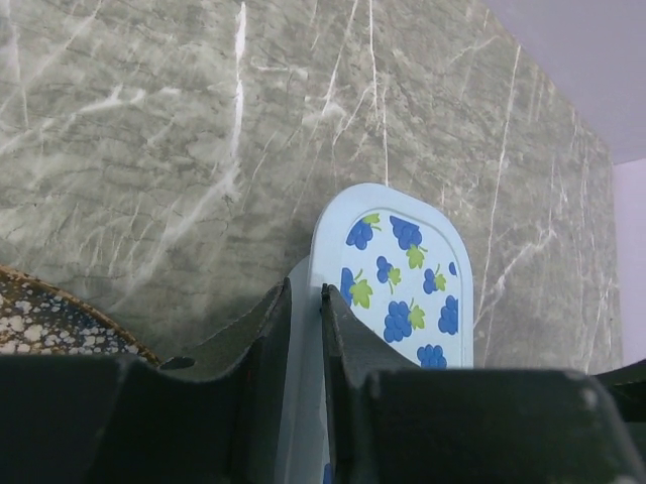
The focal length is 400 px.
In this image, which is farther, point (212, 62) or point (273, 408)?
point (212, 62)

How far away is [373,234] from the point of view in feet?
0.58

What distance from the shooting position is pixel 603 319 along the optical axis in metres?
0.52

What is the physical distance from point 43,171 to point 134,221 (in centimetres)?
3.4

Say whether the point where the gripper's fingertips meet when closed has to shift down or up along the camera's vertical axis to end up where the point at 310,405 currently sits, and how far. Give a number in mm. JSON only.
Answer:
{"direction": "down", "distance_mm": 41}

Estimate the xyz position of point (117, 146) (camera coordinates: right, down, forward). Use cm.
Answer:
(-8.1, -3.9, 15.5)

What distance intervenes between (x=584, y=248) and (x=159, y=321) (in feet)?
1.73

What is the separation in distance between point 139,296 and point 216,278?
3.3 cm

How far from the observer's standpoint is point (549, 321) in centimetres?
40.6

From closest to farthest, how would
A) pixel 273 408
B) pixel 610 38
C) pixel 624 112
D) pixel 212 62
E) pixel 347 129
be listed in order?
pixel 273 408, pixel 212 62, pixel 347 129, pixel 610 38, pixel 624 112

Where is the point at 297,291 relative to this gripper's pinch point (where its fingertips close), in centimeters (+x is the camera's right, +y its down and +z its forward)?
(-0.4, 0.1, 0.7)

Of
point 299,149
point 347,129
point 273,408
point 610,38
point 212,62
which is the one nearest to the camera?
point 273,408

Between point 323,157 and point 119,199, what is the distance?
112mm

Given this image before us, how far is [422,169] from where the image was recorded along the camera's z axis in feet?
0.94

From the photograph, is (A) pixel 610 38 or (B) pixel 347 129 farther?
(A) pixel 610 38

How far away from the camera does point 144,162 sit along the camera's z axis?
16.1 centimetres

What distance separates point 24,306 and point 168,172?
74 mm

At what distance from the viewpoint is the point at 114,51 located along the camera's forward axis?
0.518 ft

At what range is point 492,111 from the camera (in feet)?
1.21

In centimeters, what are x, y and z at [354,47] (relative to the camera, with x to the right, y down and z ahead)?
(2.1, -12.6, 25.2)

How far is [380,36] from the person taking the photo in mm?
270

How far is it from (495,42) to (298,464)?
0.41m

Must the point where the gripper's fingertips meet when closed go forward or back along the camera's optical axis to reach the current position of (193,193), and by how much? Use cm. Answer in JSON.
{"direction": "forward", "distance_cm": 2.4}

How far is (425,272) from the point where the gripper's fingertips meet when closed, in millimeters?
70

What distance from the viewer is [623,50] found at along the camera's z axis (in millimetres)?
423

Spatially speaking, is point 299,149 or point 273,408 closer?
point 273,408

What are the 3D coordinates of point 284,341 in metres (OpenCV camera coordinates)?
(-0.012, 0.030, 0.123)
